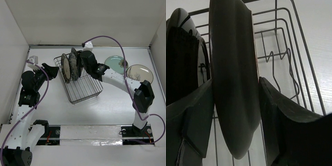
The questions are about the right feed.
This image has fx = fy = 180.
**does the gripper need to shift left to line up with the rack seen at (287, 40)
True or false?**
False.

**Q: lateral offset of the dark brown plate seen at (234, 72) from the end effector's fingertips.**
2 millimeters to the left.

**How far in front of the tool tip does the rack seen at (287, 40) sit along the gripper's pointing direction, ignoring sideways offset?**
212 millimeters.

